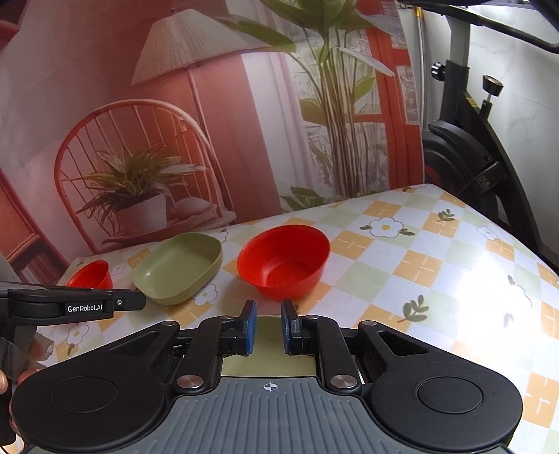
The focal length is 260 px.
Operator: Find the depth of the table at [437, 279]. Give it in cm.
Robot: ~28.1cm.
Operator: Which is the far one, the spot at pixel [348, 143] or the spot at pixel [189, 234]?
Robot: The spot at pixel [348, 143].
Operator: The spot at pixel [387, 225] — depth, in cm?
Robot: ~39.1cm.
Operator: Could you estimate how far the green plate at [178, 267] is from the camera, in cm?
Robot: ~43.8cm.
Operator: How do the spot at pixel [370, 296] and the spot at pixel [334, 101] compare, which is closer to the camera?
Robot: The spot at pixel [370, 296].
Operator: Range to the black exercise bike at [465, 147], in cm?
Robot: ~48.6cm.
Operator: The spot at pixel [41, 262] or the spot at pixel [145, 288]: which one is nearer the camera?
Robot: The spot at pixel [145, 288].
